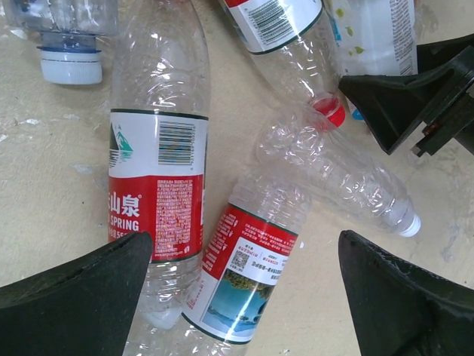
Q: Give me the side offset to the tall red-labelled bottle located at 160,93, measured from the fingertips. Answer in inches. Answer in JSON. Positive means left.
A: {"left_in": 2.0}
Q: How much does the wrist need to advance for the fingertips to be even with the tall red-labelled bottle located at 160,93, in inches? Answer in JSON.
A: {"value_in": 3.3}
